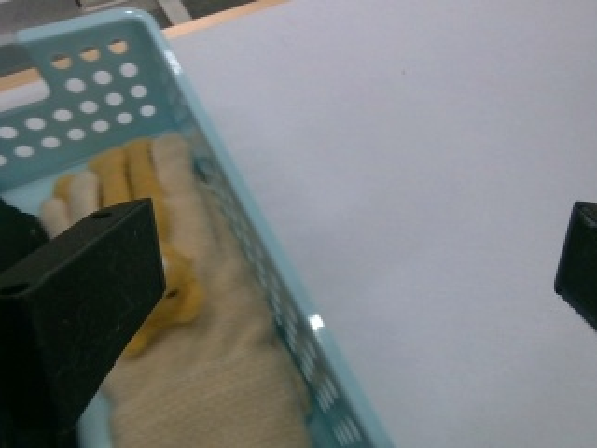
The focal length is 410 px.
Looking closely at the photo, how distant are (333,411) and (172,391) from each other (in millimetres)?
74

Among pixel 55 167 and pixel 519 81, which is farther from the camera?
pixel 519 81

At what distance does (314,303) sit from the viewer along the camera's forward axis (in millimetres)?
228

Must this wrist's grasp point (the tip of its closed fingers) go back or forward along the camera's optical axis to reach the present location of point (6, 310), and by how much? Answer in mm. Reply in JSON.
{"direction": "back", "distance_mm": 50}

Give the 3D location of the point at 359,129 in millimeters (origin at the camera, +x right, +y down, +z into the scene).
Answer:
(45, -69, 292)

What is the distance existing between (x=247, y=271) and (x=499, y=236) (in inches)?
6.24

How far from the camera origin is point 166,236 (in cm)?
21.4

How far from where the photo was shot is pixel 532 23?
0.355m

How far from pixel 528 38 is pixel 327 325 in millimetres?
318

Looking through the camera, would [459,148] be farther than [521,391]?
Yes

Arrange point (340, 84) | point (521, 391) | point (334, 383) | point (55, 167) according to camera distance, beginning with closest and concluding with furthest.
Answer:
1. point (334, 383)
2. point (521, 391)
3. point (55, 167)
4. point (340, 84)

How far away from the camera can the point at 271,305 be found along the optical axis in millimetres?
196

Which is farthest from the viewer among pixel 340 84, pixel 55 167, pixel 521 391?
pixel 340 84

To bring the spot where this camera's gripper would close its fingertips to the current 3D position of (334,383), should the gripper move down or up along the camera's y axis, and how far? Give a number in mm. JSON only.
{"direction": "down", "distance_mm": 55}

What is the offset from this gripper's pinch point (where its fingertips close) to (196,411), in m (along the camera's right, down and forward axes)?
(-0.064, 0.080, 0.071)

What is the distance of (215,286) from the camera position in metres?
0.206

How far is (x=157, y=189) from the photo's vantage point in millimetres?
226

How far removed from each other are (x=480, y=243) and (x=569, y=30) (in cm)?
25.7

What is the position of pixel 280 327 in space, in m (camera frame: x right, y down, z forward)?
(-0.008, 0.049, 0.194)

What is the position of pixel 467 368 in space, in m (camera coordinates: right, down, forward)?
(0.090, 0.077, 0.208)

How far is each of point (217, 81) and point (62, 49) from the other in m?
0.115

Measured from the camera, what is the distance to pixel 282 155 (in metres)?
0.281

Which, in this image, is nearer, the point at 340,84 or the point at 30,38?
the point at 30,38

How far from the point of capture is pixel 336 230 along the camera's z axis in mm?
251

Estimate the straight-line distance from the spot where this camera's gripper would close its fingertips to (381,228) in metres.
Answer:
0.145

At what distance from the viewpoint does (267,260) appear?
0.540 feet

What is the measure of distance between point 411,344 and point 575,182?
171 millimetres
